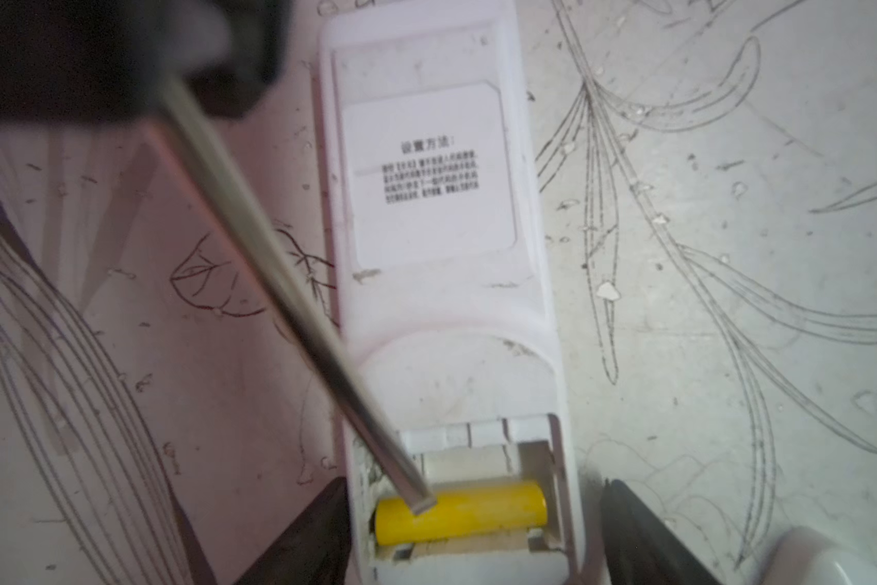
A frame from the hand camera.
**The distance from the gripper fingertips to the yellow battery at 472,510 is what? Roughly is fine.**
1 cm away.

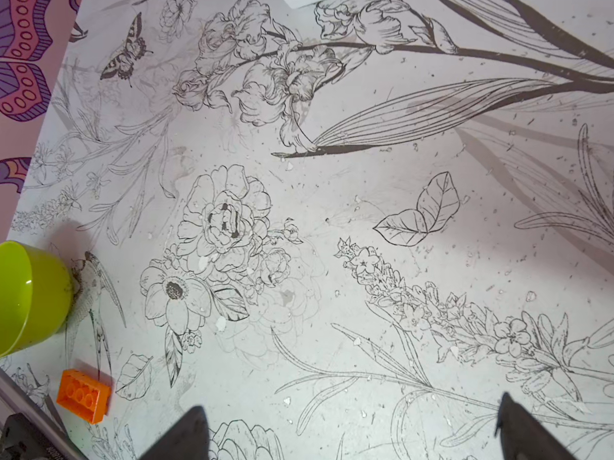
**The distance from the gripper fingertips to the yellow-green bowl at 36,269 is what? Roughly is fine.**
41 cm away.

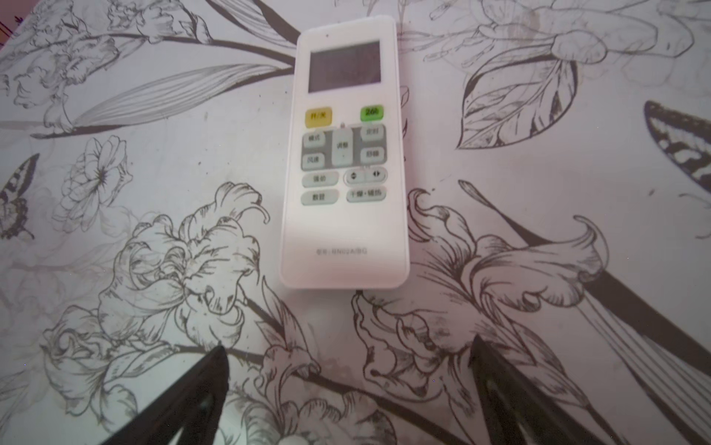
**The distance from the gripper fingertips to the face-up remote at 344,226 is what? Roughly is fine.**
5 cm away.

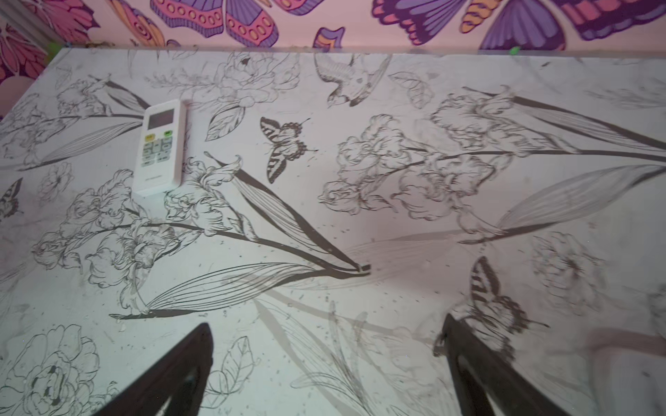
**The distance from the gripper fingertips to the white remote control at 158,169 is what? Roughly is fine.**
30 cm away.

